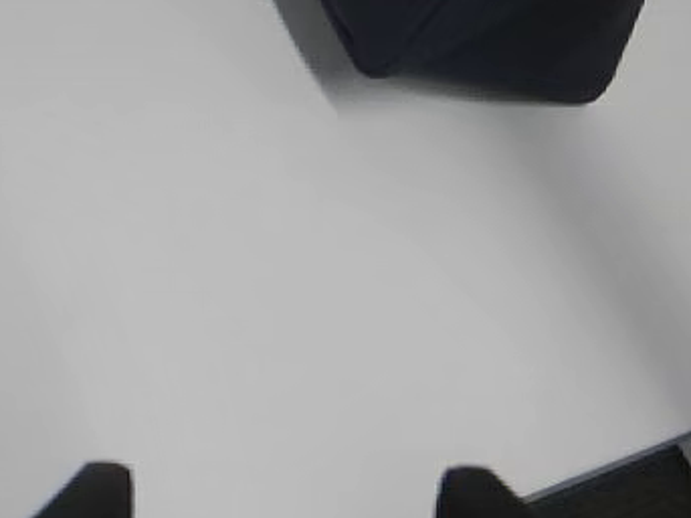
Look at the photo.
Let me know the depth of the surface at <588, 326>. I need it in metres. 0.400
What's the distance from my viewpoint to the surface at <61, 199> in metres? 0.391
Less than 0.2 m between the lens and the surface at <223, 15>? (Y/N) N
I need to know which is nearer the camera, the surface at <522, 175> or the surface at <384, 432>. surface at <384, 432>
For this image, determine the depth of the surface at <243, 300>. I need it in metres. 0.380
